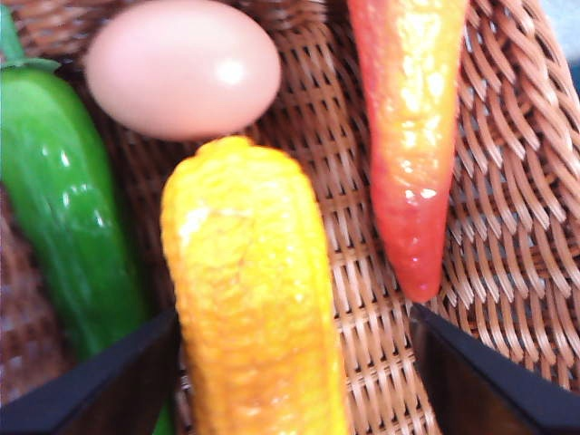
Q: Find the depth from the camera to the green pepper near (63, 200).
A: 12.3 centimetres
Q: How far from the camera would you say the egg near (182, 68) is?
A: 12.4 centimetres
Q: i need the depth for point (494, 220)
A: 14.0 centimetres
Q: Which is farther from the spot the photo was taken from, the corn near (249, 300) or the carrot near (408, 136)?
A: The carrot
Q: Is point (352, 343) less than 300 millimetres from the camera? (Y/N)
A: Y
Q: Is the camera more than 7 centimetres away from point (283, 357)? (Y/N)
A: Y
